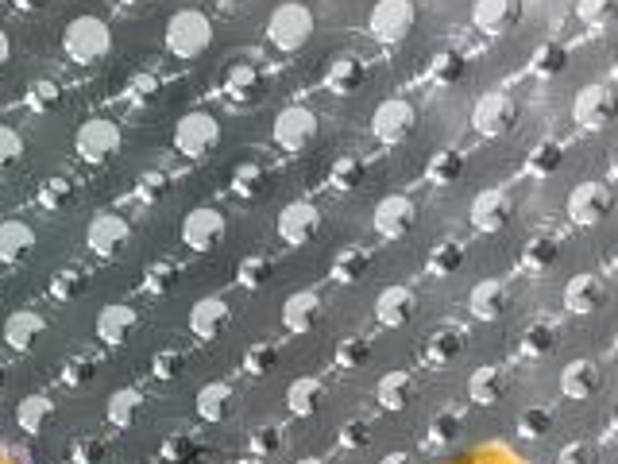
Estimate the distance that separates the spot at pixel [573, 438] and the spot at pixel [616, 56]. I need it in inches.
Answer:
3.3
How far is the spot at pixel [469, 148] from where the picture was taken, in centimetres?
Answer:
24.1
